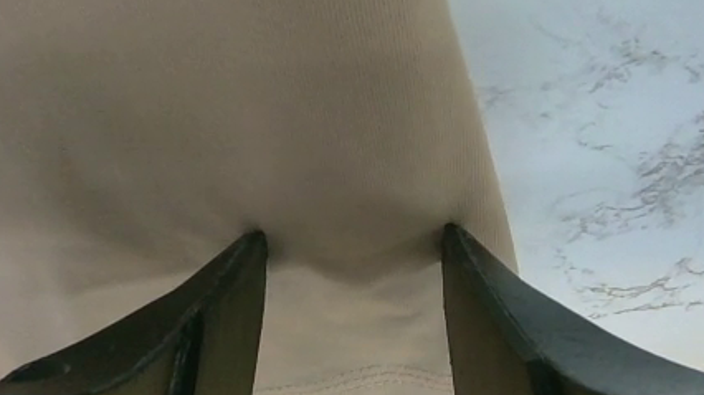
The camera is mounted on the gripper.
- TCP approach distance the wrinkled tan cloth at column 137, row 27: 0.009 m
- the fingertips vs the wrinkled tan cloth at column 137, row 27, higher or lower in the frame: lower
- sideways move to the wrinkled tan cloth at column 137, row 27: left: 0.037 m
